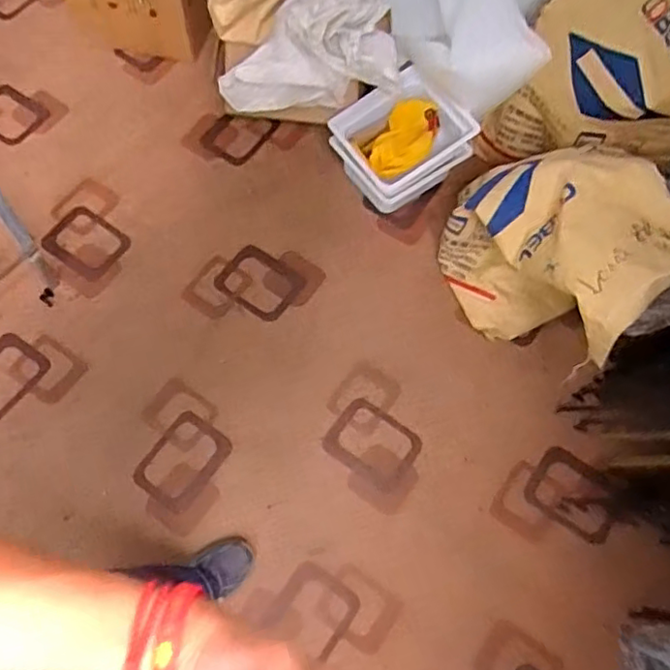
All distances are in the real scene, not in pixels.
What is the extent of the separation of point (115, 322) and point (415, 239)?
720mm

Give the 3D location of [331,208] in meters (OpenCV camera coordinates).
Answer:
(-0.009, -0.297, 1.464)

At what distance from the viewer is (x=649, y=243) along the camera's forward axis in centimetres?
109.0

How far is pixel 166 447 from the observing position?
4.005 feet

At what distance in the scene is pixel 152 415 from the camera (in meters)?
1.248

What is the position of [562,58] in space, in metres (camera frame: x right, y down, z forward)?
(0.458, -0.555, 1.297)

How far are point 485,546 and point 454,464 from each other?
0.172 m

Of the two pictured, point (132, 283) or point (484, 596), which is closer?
point (484, 596)

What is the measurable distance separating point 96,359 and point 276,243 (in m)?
0.488

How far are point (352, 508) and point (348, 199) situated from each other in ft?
2.374

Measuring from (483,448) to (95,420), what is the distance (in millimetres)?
813

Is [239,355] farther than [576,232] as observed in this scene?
Yes

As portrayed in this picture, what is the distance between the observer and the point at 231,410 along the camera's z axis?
4.163ft

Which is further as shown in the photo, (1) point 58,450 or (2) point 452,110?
(2) point 452,110

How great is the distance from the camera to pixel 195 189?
152.6cm

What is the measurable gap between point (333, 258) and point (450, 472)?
1.840 feet

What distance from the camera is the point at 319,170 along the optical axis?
4.866 feet

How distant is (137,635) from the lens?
0.304 meters

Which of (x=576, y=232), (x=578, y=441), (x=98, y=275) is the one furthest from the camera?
(x=98, y=275)

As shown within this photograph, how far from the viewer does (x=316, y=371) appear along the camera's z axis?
1305mm

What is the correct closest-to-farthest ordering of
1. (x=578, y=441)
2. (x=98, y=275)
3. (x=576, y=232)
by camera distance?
1. (x=576, y=232)
2. (x=578, y=441)
3. (x=98, y=275)

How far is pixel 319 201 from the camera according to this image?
1.469m

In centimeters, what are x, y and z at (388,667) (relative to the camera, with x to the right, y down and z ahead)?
(10.1, 61.7, 106.6)
